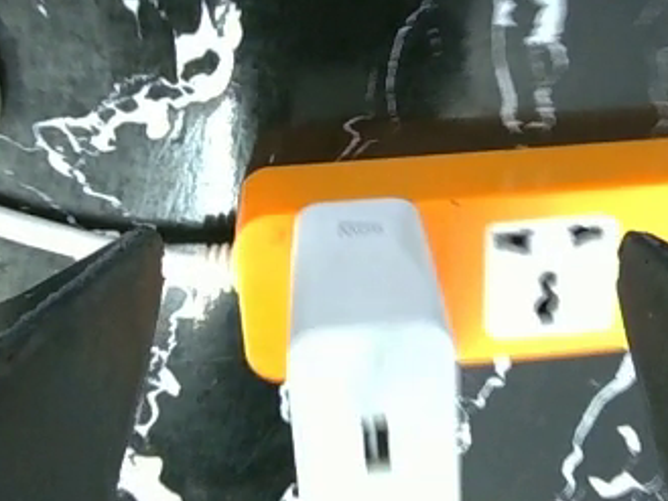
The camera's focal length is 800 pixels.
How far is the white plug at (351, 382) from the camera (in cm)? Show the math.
Real span ≈ 3.2 cm
Edges: (284, 388), (457, 375)
Span in the image = √((457 - 284)² + (388 - 375)²) = 173 px
Depth = focal length × real span / span in the image = 800 × 3.2 / 173 = 14.8 cm
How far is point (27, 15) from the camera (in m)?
0.200
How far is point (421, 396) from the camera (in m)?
0.149
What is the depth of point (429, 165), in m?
0.216
